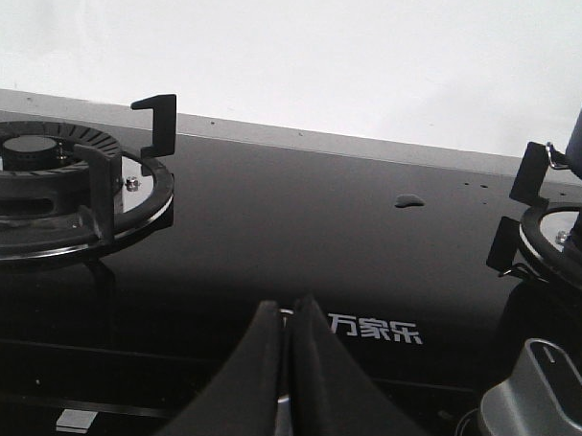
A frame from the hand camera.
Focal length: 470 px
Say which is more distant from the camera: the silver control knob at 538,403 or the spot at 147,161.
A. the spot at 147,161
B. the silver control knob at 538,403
A
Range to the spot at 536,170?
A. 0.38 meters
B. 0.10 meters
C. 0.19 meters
A
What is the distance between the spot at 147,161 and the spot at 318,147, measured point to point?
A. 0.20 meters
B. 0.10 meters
A
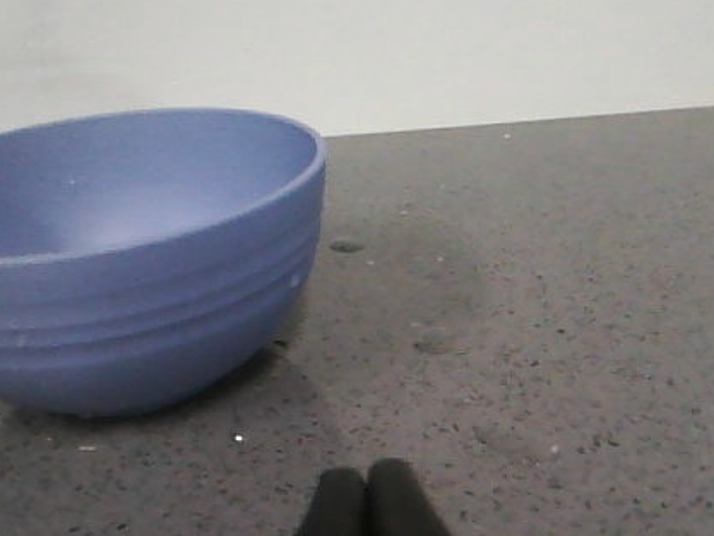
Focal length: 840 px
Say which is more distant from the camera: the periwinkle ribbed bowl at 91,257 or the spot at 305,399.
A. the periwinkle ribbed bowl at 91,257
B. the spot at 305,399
B
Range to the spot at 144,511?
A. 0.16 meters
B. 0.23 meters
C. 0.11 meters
B
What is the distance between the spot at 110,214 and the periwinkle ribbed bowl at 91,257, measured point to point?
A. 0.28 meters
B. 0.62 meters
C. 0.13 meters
C
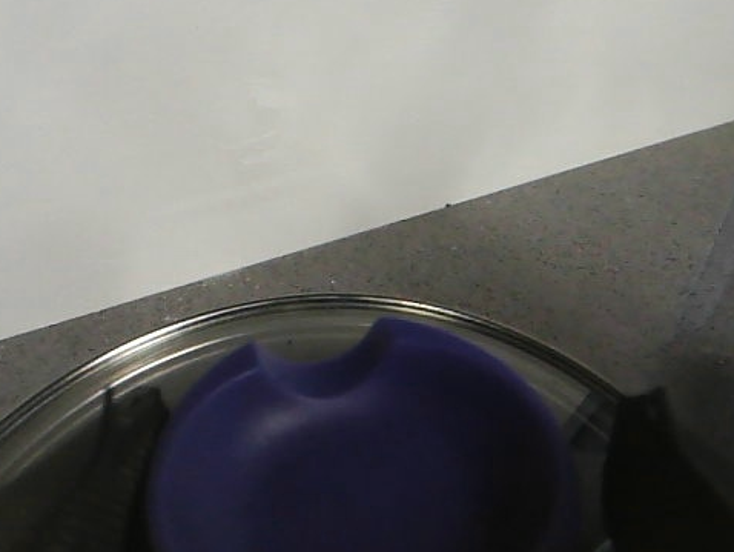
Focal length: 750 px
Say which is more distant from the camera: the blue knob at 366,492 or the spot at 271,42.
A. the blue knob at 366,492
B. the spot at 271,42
B
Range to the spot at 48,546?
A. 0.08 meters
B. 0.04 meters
A
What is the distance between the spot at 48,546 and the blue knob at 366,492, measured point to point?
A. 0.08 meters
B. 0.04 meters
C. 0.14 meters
B
